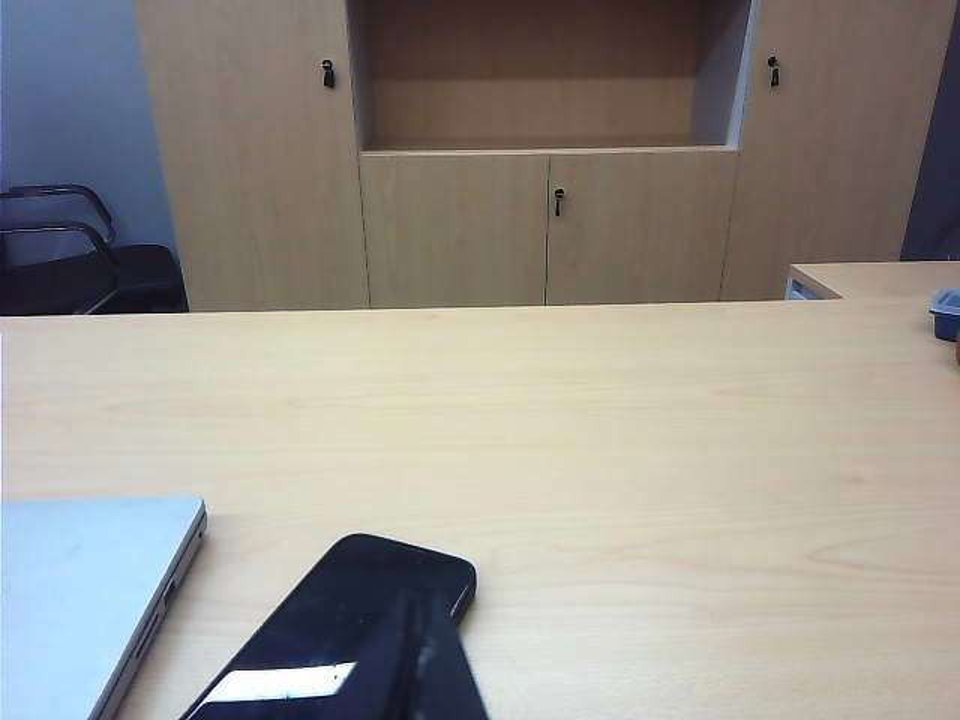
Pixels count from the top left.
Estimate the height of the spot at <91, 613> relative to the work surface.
21 millimeters.
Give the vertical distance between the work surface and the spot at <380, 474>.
0 millimeters.
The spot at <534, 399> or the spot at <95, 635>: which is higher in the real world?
The spot at <95, 635>.
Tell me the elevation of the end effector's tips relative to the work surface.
174 millimeters.
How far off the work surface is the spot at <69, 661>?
20 millimeters.
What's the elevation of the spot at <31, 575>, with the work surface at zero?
21 millimeters.
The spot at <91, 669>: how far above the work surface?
21 millimeters.
